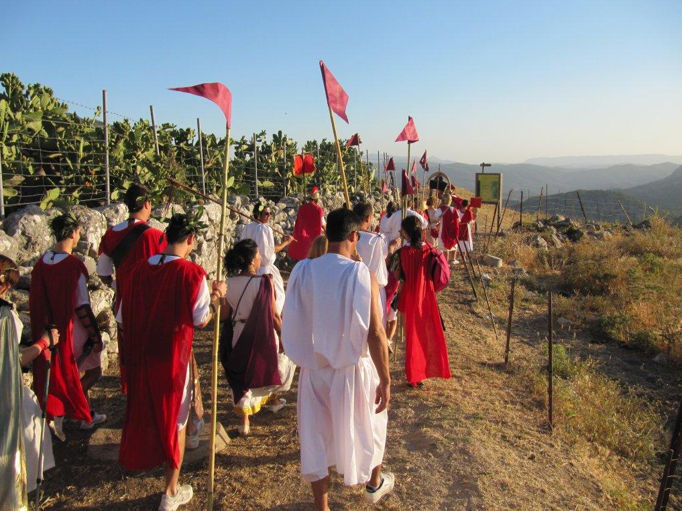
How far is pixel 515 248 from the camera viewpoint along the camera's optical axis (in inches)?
530

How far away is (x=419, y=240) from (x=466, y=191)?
104 feet

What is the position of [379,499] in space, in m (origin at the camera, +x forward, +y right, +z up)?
(3.41, 0.28, -1.74)

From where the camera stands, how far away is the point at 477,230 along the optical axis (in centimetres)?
1925

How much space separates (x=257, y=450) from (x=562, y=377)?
4131mm

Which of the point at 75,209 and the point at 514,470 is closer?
the point at 514,470

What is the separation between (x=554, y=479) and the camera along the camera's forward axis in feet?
12.3

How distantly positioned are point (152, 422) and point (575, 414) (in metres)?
4.09

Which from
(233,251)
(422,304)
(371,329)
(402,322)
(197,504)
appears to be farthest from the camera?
(402,322)

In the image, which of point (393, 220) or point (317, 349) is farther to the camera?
point (393, 220)

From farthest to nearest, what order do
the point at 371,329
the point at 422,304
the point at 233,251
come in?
the point at 422,304, the point at 233,251, the point at 371,329

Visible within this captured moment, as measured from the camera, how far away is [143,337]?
120 inches

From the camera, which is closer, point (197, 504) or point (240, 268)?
point (197, 504)

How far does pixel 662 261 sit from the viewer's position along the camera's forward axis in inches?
456

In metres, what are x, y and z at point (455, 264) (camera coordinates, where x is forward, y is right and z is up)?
(12.04, 2.88, -0.22)

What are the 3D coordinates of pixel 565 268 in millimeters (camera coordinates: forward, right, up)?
(12050, 5650, -320)

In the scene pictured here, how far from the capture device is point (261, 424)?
4.47m

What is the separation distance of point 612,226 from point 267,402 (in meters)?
17.7

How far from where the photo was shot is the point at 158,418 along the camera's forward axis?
310cm

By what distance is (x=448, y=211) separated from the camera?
10222 mm

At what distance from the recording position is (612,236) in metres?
15.3

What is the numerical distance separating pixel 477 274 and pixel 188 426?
828 centimetres

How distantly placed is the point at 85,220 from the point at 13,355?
11.4ft
